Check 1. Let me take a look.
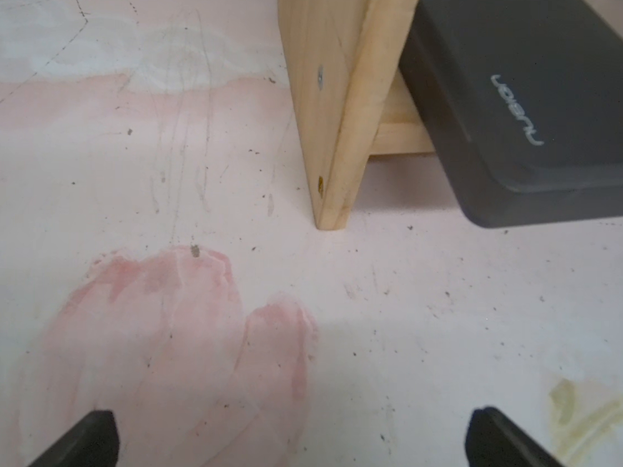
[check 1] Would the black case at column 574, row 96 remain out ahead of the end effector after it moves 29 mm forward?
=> Yes
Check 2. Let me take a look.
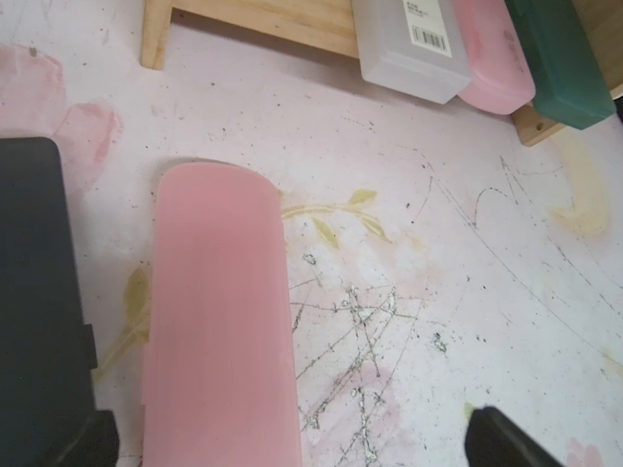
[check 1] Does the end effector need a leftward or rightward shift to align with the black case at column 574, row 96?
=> right
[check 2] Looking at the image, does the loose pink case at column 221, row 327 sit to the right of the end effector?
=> No
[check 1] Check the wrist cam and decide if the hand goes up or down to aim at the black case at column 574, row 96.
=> up
